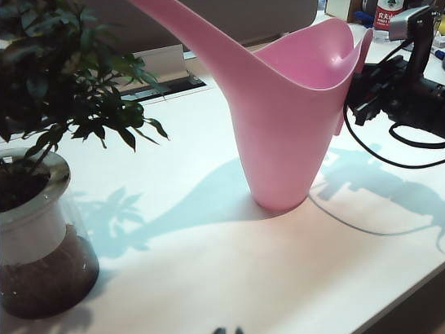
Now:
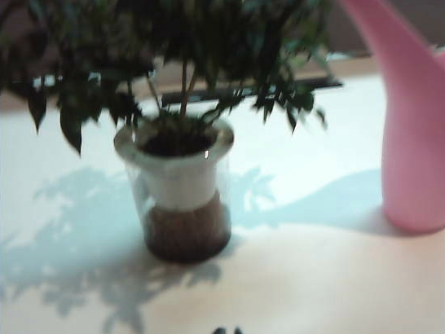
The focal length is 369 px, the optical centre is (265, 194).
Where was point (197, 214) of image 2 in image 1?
[49, 261]
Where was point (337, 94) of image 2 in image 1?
[198, 95]
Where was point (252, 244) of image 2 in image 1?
[125, 274]
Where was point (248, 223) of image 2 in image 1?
[115, 252]
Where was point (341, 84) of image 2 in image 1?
[204, 82]
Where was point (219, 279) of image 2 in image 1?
[92, 321]
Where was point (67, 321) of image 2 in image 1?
out of view
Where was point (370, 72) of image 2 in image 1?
hidden
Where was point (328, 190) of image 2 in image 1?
[199, 197]
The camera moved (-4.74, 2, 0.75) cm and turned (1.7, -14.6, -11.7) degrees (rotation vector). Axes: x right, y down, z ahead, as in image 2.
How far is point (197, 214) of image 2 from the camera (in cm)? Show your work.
Match in image 1: (49, 261)
Lens distortion: small
Without the rotation = (49, 261) rotated by (-1.7, 14.6, 11.7) degrees = (151, 233)
Parallax in x = 151 - 197 = -46 px
Pixels from centre = 151 - 265 = -114 px
Depth = (focal length × move right - pixels from centre × move ahead) / parallax = (369 × (-4.74) - (-114) × 0.75) / (-46) = (-1749.06 - (-85.5)) / (-46) = -1663.56 / (-46) = 36.2 cm
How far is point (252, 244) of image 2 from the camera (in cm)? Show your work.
Match in image 1: (125, 274)
Lens distortion: small
Without the rotation = (125, 274) rotated by (-1.7, 14.6, 11.7) degrees = (211, 261)
Parallax in x = 211 - 252 = -41 px
Pixels from centre = 211 - 265 = -54 px
Depth = (focal length × move right - pixels from centre × move ahead) / parallax = (369 × (-4.74) - (-54) × 0.75) / (-41) = (-1749.06 - (-40.5)) / (-41) = -1708.56 / (-41) = 41.7 cm
